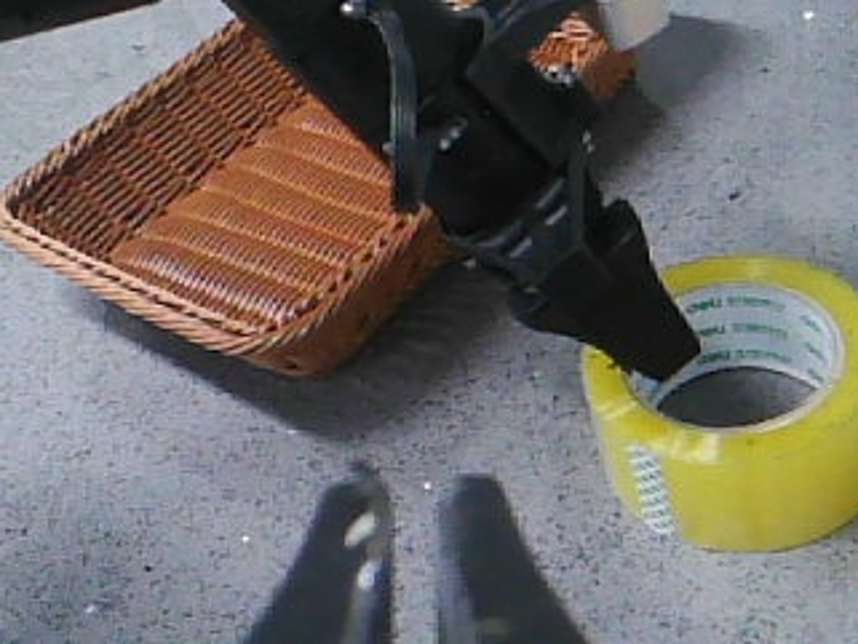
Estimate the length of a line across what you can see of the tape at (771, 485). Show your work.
Actual size ≈ 11.7 cm
Edge pixels: (736, 257), (736, 549)
Size in the image = 549 - 257 = 292 px
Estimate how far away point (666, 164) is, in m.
0.662
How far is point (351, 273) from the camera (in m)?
0.556
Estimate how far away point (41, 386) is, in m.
0.663
